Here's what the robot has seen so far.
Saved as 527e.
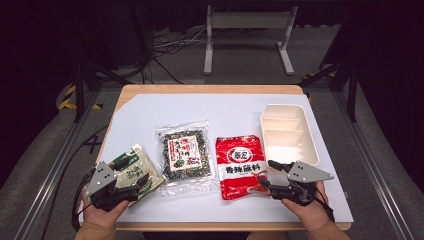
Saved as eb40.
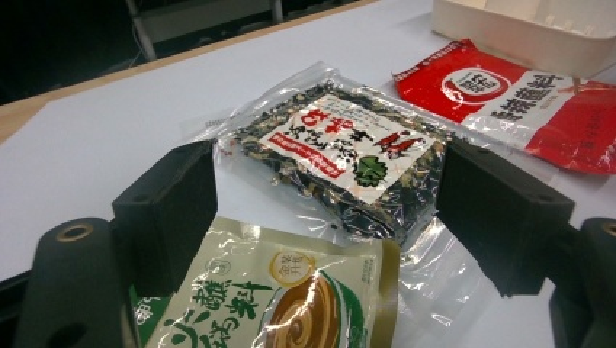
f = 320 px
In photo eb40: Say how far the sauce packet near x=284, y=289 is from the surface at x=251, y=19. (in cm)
227.1 cm

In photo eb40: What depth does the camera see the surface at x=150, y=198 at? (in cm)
7.1 cm

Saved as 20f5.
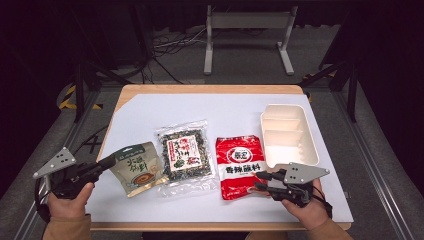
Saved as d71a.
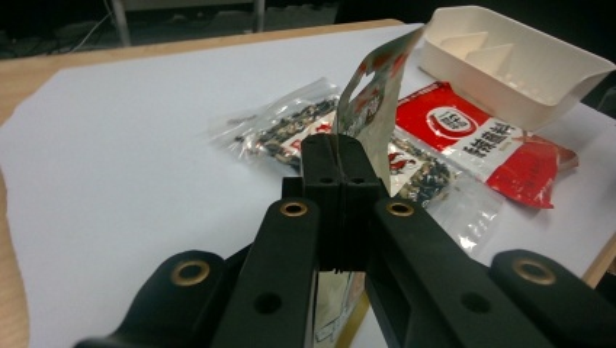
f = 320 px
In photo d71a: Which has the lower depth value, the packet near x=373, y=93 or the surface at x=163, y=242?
the packet near x=373, y=93

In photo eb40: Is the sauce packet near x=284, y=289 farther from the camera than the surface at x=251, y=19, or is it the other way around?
the surface at x=251, y=19

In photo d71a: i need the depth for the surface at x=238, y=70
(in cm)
44.1 cm

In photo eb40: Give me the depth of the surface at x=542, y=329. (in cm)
17.5 cm

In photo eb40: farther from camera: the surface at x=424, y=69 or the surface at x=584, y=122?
the surface at x=424, y=69

